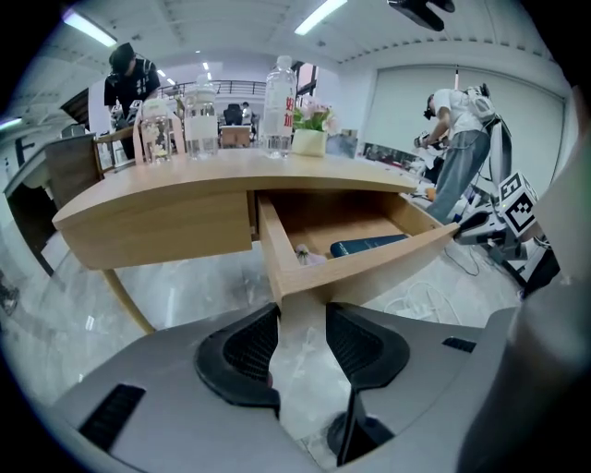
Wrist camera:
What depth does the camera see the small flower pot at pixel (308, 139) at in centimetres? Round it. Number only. 35
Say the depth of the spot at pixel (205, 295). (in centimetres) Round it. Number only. 46
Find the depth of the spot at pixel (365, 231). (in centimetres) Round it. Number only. 27
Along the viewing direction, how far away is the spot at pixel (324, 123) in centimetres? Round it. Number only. 31
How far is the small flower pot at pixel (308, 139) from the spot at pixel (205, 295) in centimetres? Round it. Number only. 65
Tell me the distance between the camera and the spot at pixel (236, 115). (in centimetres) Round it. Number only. 264
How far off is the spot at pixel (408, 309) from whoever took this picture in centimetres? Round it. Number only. 47
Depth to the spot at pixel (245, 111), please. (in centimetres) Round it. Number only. 374
